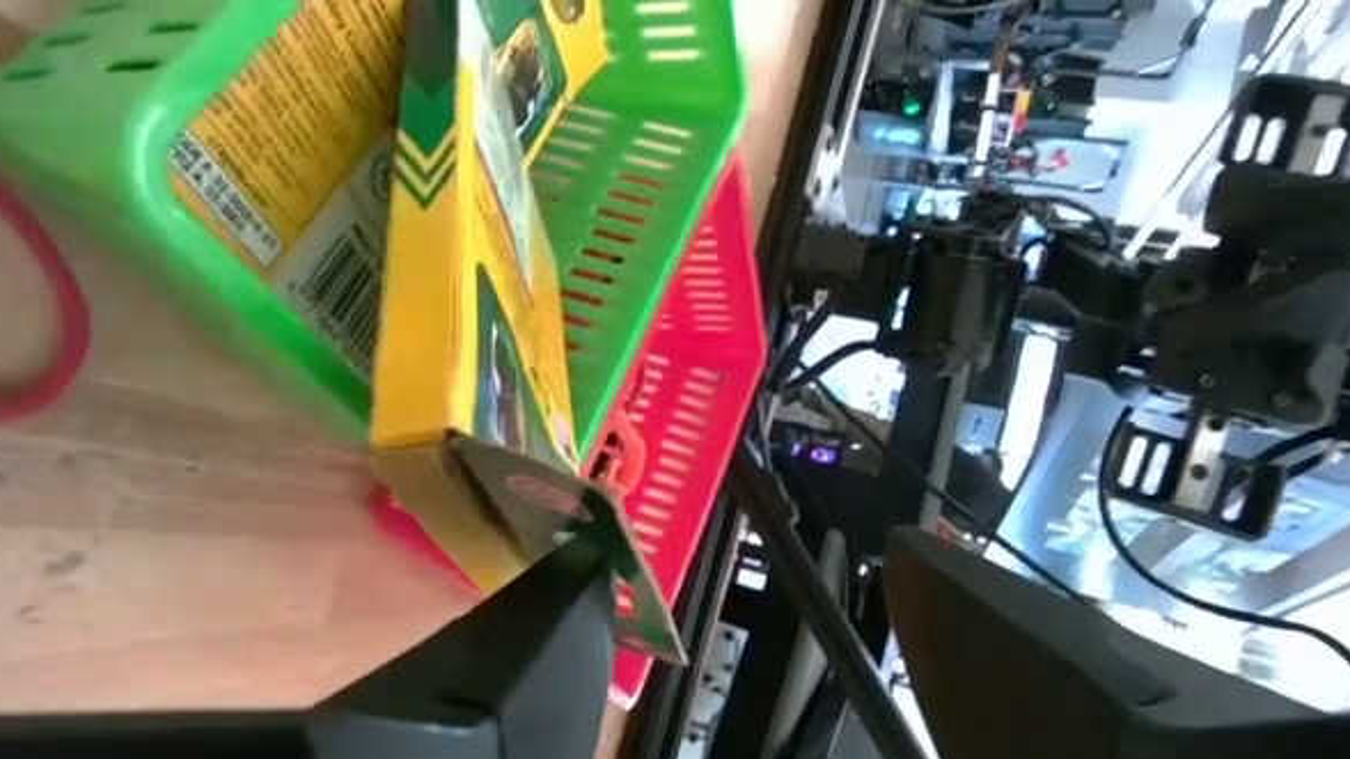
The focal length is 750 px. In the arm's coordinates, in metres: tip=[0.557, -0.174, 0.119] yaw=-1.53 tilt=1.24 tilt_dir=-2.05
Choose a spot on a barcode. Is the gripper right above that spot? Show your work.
Barcode: at (342, 287)
Spot straight below the gripper: (190, 363)
Offset right in the image ≈ 0.018 m
Offset up in the image ≈ 0.011 m
Image right, in the arm's axes = (cos(yaw), sin(yaw)) = (cos(-1.53), sin(-1.53)) = (0.041, -0.999)
Image up, in the arm's axes = (-sin(yaw), cos(yaw)) = (0.999, 0.041)
Move = offset right · image right + offset up · image up = 0.018 · (0.041, -0.999) + 0.011 · (0.999, 0.041) = (0.012, -0.018) m
Target = tip + move = (0.557, -0.174) + (0.012, -0.018) = (0.569, -0.192) m
Distance to move = √(0.012² + (-0.018)²) = 0.022 m
Lined up (within 0.02 m)? 0.022 ≥ 0.02, so no
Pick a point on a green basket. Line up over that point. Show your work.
Green basket: at (638, 147)
Spot straight below the gripper: (190, 363)
Offset right in the image ≈ 0.118 m
Offset up in the image ≈ -0.009 m (as if seen from straight overhead; perspective puts the point's pixel above the landing spot)
Image right, in the arm's axes = (cos(yaw), sin(yaw)) = (cos(-1.53), sin(-1.53)) = (0.041, -0.999)
Image up, in the arm's axes = (-sin(yaw), cos(yaw)) = (0.999, 0.041)
Move = offset right · image right + offset up · image up = 0.118 · (0.041, -0.999) + (-0.009) · (0.999, 0.041) = (-0.004, -0.118) m
Target = tip + move = (0.557, -0.174) + (-0.004, -0.118) = (0.553, -0.292) m
Distance to move = √((-0.004)² + (-0.118)²) = 0.118 m
Already lined up (within 0.02 m)? 0.118 ≥ 0.02, so no
